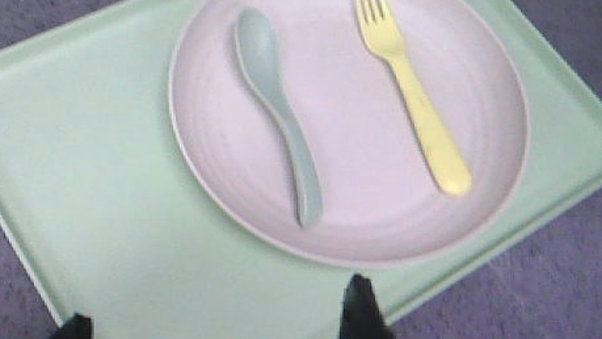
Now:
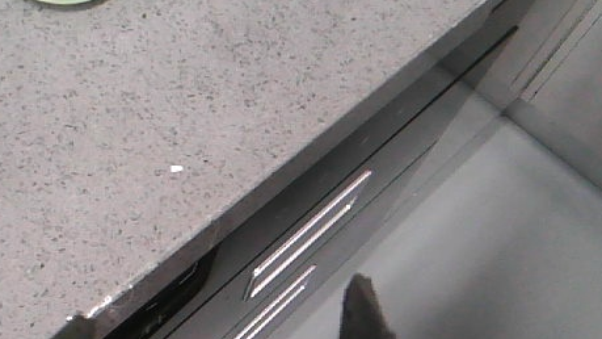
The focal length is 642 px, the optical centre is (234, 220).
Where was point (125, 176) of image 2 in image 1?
out of view
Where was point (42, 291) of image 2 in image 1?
out of view
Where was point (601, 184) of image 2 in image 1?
out of view
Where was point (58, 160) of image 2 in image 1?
out of view
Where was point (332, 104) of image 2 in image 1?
out of view
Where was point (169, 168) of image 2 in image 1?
out of view
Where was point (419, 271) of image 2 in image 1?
out of view
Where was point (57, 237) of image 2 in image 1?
out of view
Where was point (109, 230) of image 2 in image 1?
out of view
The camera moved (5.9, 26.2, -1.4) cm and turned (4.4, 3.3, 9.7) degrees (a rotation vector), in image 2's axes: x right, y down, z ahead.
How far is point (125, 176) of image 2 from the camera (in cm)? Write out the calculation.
Match in image 1: out of view, so can't triangulate
Estimated depth ≈ 29.9 cm
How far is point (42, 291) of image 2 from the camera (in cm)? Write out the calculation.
Match in image 1: out of view, so can't triangulate
Estimated depth ≈ 27.0 cm
